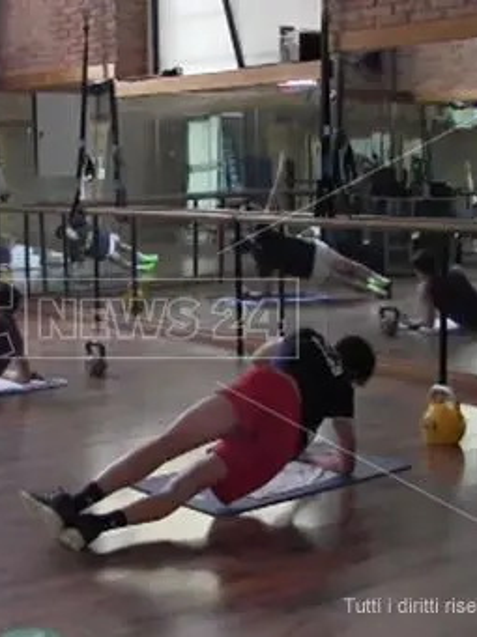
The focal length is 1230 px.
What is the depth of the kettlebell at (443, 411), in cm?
478.9
